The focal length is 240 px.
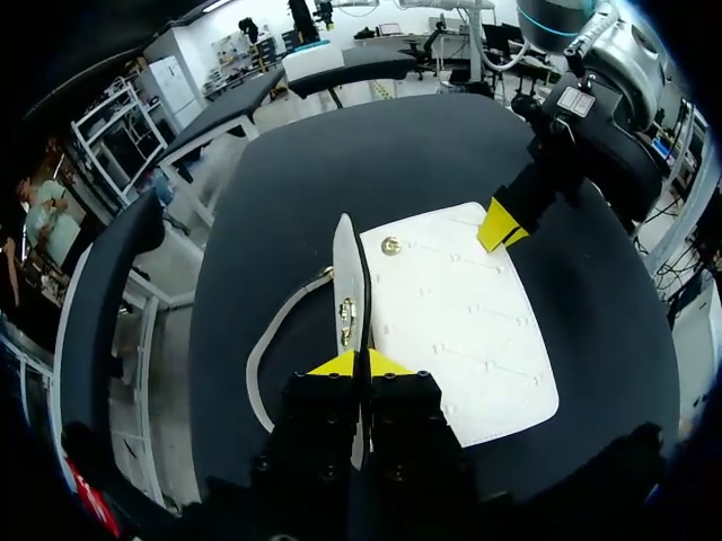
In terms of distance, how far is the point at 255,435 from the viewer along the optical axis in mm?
187

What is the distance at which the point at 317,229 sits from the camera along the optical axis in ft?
1.033

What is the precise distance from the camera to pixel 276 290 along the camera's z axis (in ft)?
0.904

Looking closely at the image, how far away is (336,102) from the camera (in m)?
1.220

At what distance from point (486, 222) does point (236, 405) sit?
313 mm

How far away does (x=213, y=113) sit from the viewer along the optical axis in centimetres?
111.5

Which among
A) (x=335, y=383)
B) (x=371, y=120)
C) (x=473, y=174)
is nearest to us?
(x=335, y=383)

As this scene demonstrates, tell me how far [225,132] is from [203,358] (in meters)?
1.220

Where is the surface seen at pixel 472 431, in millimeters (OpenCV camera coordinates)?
(75, 110, 121)

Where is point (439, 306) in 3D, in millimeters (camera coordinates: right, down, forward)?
(61, 29, 176)

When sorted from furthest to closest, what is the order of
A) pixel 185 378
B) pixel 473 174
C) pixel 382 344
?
pixel 185 378 > pixel 473 174 > pixel 382 344

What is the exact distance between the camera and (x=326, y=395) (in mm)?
78

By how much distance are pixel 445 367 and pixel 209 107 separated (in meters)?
2.344

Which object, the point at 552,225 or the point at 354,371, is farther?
the point at 552,225

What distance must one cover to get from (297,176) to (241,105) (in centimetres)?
106.7

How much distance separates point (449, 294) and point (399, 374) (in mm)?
105

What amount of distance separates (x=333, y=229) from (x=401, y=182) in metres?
0.125

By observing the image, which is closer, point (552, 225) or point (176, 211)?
point (552, 225)

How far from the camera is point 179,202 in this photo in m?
2.253

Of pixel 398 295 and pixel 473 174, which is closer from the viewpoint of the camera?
pixel 398 295

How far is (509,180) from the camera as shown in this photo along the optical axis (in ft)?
0.994

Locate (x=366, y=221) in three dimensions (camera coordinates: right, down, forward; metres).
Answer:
(0.007, -0.061, 0.305)

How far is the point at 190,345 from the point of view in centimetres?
25.7
